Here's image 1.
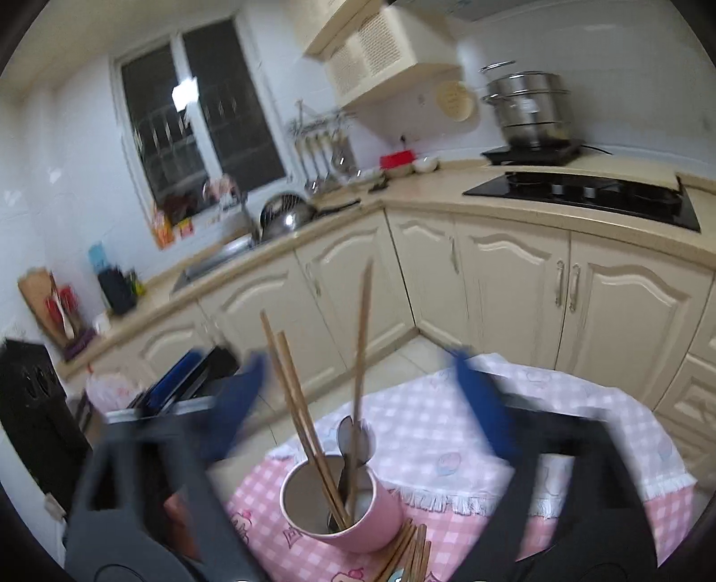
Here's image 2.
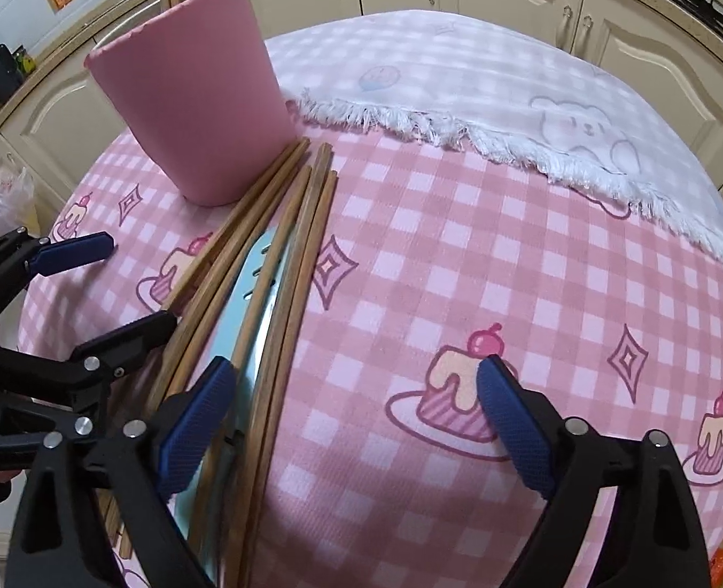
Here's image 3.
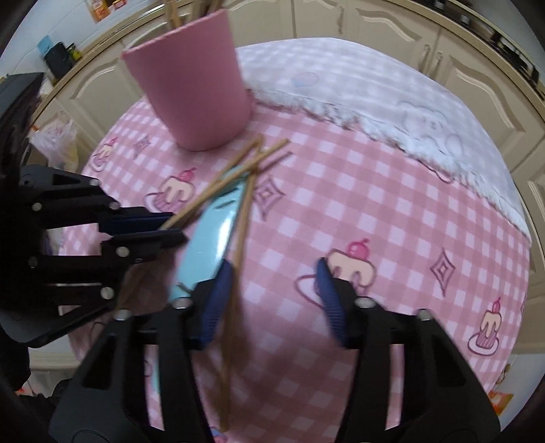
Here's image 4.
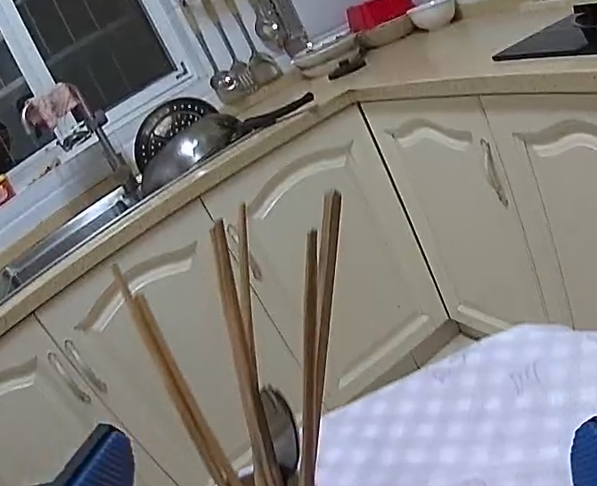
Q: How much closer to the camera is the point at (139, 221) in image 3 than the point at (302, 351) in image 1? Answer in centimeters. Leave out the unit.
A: 105.5
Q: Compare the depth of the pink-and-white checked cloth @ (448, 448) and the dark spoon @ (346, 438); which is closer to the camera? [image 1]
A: dark spoon
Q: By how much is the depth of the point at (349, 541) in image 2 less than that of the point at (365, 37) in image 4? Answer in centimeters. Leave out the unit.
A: 155.2
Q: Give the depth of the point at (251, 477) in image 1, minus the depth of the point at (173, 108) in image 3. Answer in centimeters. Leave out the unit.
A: 15.3
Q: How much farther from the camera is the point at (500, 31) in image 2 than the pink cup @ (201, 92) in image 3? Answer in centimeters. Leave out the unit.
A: 8.8
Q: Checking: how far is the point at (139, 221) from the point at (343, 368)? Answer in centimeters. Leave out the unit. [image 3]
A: 16.4
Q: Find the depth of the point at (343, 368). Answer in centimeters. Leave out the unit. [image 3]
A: 9.8
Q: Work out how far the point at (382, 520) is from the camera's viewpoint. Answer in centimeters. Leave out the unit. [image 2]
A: 10.3
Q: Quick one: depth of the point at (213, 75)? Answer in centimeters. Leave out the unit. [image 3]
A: 11.9
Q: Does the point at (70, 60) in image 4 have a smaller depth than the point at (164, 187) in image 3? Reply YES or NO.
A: NO.
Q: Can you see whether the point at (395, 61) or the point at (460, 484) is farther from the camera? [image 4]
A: point at (395, 61)
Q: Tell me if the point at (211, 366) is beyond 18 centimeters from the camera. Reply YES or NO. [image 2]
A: NO.
